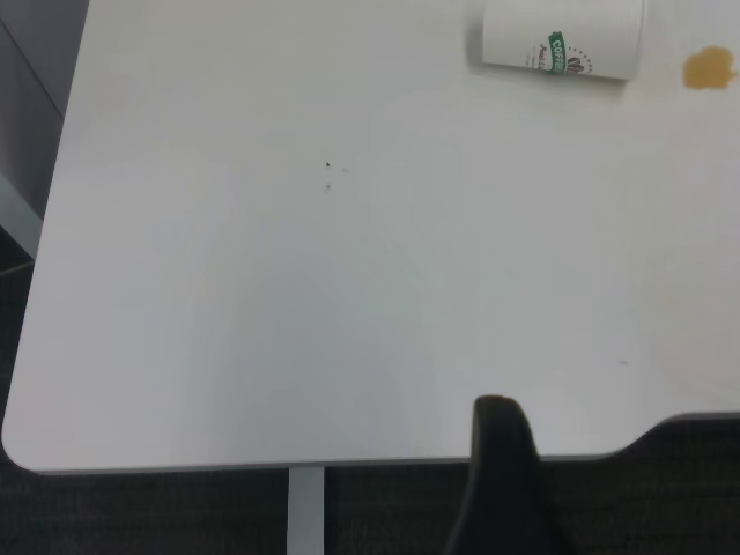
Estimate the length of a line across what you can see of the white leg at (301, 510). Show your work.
Real size ≈ 6.9 cm
Edges: (288, 510), (324, 510)
Size in the image = 324 − 288 = 36 px
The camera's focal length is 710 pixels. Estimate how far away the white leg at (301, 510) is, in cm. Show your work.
Depth = focal length × real size / size in the image = 710 × 6.9 / 36 = 136.1 cm
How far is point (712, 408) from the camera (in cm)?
47.5
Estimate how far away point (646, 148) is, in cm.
56.2
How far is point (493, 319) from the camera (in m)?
0.505
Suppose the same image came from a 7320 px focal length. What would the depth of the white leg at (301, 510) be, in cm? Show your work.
Depth = focal length × real size / size in the image = 7320 × 6.9 / 36 = 1403.0 cm
